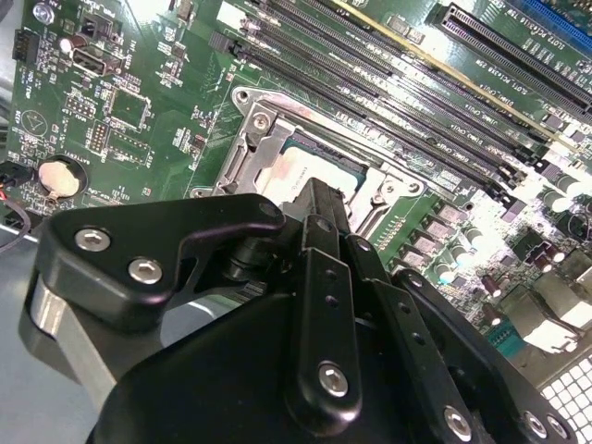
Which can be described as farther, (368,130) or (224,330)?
(368,130)

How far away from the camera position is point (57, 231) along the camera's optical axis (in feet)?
0.223

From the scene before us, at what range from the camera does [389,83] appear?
161 millimetres

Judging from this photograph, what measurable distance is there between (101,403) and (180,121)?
0.454 ft

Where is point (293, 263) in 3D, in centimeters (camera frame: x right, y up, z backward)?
(0.0, -1.2, -10.2)

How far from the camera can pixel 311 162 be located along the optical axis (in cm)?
17.4

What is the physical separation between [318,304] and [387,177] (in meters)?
0.117

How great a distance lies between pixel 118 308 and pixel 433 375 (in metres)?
0.063

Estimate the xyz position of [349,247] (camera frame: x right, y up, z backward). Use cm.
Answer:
(1.8, -0.9, -12.1)

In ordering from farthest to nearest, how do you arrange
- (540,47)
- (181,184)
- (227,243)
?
(181,184) > (540,47) > (227,243)

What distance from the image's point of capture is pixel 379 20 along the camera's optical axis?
15.1 centimetres

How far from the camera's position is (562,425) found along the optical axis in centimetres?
8.2

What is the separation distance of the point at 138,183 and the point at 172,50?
0.070 meters

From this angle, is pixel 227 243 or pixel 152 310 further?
pixel 227 243

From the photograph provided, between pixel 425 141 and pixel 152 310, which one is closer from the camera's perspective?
pixel 152 310

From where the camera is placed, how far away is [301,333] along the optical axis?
70mm

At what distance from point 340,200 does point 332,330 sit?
84mm

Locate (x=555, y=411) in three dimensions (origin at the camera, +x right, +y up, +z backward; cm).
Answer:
(6.1, -4.5, -8.5)

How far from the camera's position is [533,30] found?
0.494 feet

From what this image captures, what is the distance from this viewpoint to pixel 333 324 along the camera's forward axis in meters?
0.076

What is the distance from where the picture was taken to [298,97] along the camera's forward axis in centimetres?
16.6

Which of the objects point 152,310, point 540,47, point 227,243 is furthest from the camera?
point 540,47

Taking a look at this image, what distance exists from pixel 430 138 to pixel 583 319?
0.126m
